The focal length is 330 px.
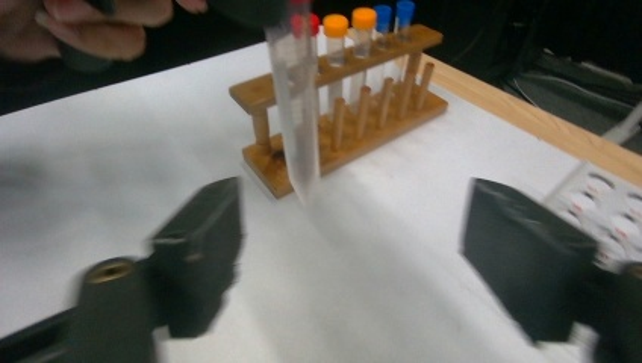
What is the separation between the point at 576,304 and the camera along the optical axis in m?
0.07

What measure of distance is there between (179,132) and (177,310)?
337mm

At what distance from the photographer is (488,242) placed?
0.274 ft

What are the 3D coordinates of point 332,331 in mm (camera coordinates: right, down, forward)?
(8, 102, 222)

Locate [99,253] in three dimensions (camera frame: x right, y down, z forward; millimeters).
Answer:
(-177, 58, 261)

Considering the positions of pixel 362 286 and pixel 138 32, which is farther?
pixel 362 286

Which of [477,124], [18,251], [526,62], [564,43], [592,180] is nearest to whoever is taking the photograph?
[592,180]

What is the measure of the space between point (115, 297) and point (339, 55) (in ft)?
0.93

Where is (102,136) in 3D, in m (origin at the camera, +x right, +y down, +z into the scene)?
(-0.242, -0.049, 0.362)

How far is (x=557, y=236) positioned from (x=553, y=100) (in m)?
1.88

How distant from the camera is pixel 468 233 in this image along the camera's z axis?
91 millimetres

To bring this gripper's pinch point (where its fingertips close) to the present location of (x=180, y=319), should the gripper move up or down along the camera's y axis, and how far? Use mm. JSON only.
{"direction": "down", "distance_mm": 23}

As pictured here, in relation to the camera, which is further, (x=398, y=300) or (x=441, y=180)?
(x=441, y=180)

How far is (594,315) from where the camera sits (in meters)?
0.06

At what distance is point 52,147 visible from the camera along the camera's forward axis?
0.35 m

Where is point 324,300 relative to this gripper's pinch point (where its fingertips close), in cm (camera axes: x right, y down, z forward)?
(-0.6, 8.0, 12.5)

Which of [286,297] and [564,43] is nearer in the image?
[286,297]

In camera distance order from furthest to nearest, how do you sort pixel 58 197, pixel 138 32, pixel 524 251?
1. pixel 58 197
2. pixel 138 32
3. pixel 524 251

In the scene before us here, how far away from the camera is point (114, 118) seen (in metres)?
0.39

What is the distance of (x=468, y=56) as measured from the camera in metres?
1.47

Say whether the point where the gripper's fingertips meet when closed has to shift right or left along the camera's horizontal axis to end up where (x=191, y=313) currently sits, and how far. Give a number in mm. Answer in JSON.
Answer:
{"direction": "left", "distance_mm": 36}

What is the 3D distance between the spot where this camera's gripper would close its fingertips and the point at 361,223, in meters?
0.18

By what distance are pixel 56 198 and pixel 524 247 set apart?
0.37 metres

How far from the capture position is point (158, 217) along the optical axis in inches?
11.30

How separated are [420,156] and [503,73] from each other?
4.999 ft

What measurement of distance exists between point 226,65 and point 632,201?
46.8 cm

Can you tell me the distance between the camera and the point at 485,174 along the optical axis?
328 millimetres
